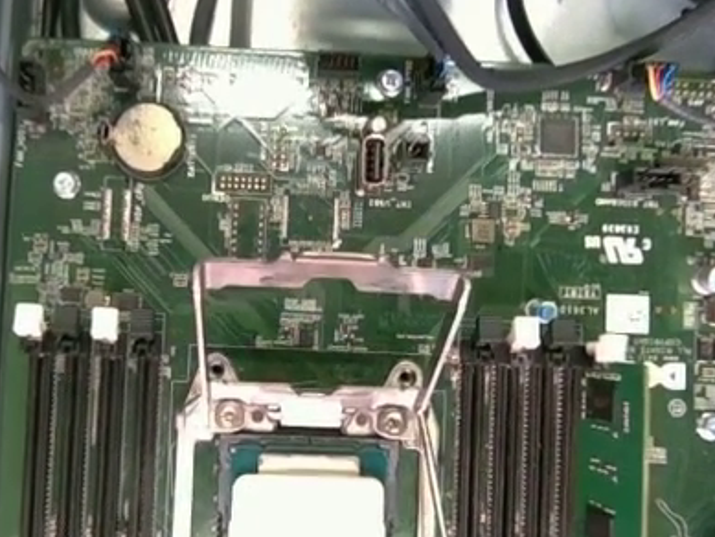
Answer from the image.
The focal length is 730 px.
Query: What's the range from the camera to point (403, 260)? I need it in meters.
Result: 0.216 meters
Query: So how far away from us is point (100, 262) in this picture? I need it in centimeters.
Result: 20.7 centimeters
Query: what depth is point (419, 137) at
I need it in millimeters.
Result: 223 millimeters
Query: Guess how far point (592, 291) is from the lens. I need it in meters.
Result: 0.226 meters
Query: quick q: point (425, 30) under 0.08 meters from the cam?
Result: no
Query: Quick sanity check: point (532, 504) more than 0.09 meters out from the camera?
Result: yes
